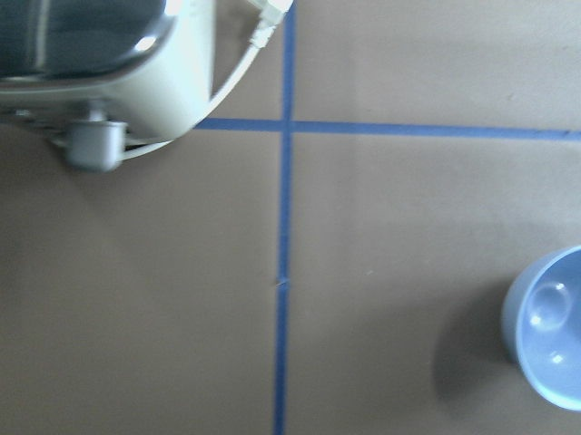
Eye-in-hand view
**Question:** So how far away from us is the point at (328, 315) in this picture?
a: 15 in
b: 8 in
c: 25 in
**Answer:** a: 15 in

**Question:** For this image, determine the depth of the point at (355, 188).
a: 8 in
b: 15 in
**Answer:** b: 15 in

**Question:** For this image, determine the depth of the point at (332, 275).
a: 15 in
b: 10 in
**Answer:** a: 15 in

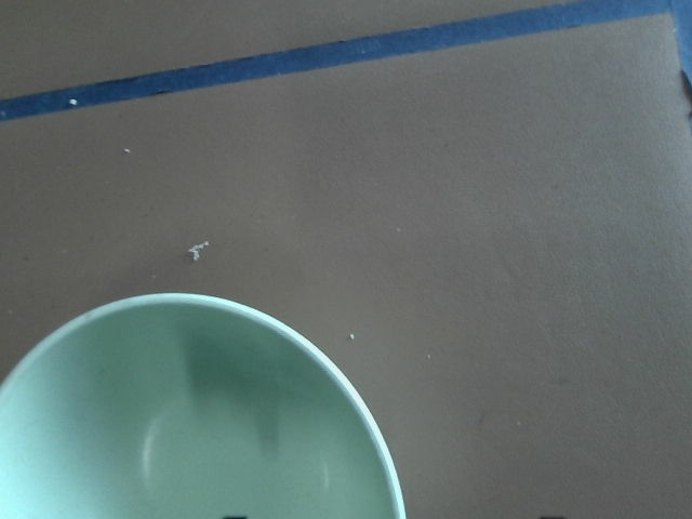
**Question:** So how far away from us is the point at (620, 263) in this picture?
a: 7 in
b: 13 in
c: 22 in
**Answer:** a: 7 in

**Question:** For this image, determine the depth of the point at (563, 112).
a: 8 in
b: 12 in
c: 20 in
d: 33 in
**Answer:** a: 8 in

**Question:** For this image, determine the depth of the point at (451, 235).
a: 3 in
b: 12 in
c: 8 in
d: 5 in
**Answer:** c: 8 in

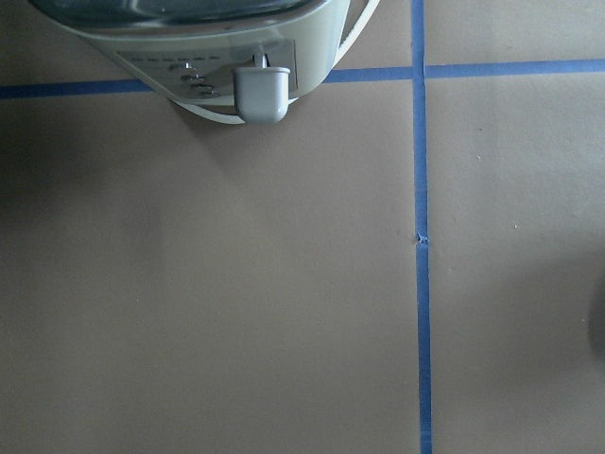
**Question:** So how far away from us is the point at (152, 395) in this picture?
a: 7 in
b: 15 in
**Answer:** b: 15 in

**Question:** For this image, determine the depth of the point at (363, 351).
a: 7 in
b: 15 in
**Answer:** b: 15 in

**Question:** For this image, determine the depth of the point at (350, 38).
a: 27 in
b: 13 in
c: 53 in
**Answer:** b: 13 in

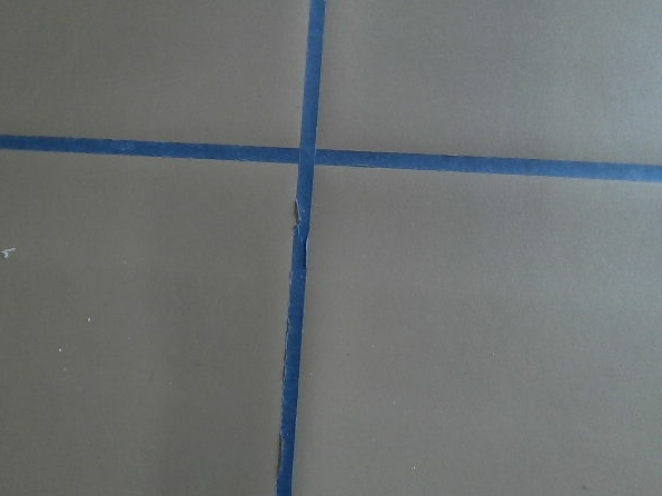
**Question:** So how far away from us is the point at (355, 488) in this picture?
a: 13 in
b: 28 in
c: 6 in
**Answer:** a: 13 in

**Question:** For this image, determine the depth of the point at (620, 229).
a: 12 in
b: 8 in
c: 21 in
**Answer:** a: 12 in

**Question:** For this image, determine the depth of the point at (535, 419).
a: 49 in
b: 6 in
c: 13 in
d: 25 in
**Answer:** c: 13 in

